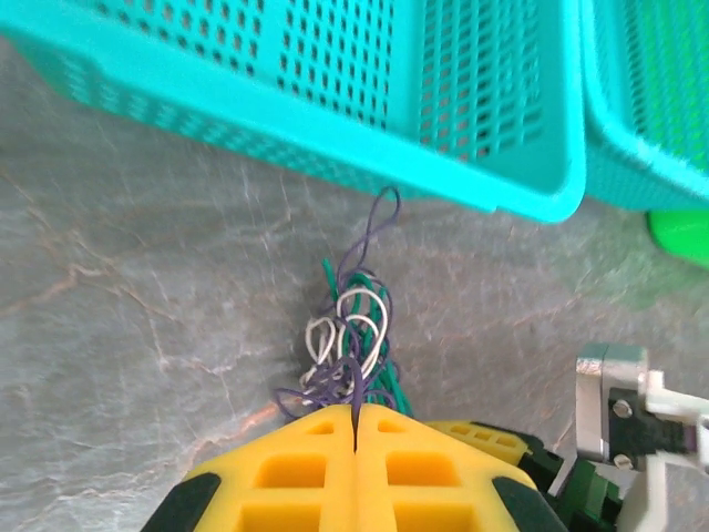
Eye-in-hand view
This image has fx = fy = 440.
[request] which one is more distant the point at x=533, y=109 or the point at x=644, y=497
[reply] Between the point at x=533, y=109 and the point at x=644, y=497, the object deeper in the scene is the point at x=533, y=109.
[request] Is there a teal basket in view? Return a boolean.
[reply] True
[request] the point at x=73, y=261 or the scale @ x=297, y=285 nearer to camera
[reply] I don't see a scale.
